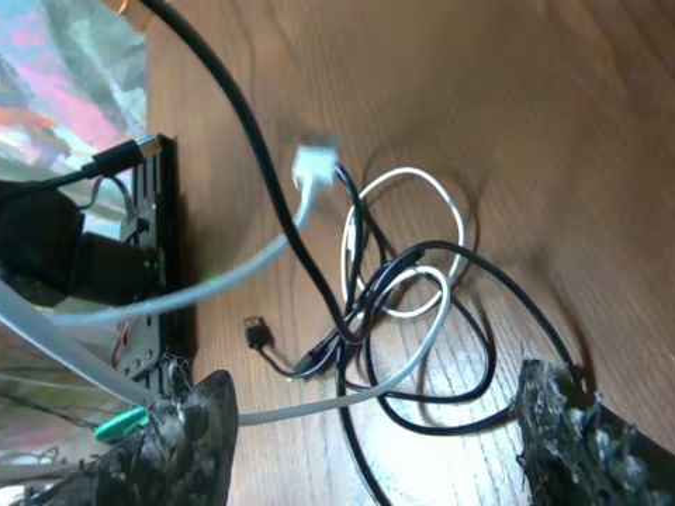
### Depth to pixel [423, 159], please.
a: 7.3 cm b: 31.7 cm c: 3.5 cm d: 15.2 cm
b

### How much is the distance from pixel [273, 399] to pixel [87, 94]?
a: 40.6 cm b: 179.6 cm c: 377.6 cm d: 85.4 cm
d

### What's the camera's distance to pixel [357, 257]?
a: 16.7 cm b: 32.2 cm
b

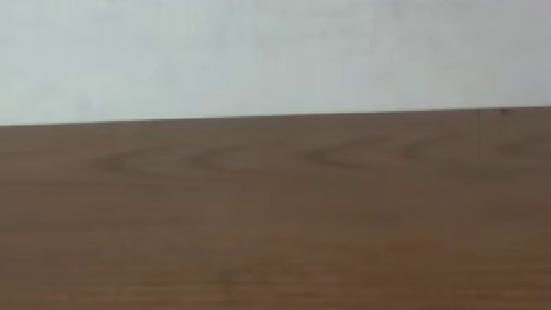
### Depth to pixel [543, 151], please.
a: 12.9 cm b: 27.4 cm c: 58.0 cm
c

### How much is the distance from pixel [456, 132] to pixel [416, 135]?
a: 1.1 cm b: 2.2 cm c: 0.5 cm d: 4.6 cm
d

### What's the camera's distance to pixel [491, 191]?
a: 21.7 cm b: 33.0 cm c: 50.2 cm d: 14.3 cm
c

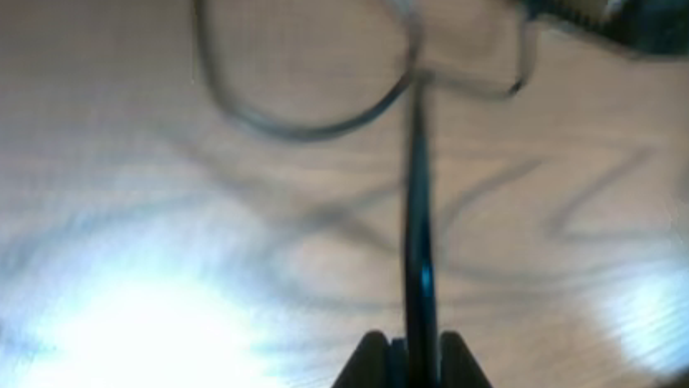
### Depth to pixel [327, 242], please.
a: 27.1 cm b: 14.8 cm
a

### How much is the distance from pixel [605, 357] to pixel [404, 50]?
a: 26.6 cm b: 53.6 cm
a

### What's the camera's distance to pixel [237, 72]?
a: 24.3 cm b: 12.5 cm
a

